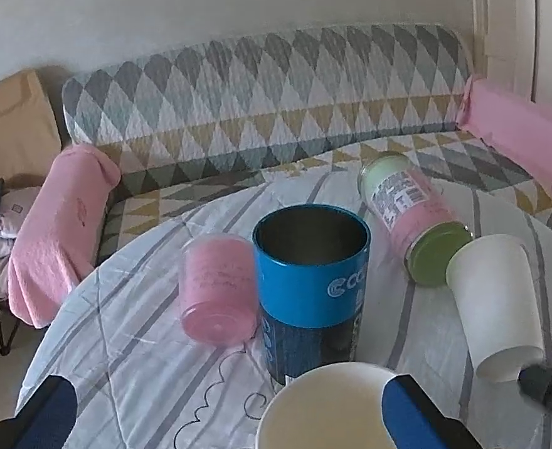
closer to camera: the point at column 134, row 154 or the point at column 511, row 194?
the point at column 511, row 194
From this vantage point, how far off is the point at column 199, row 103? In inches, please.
roughly 47.2 inches
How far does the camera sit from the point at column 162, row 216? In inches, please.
roughly 42.6 inches
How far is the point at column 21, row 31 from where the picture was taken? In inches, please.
roughly 41.2 inches
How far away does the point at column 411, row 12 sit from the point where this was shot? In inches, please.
roughly 55.7 inches
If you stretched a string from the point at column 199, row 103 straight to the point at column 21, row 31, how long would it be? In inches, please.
roughly 28.9 inches
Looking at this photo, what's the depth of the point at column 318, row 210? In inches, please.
roughly 9.1 inches
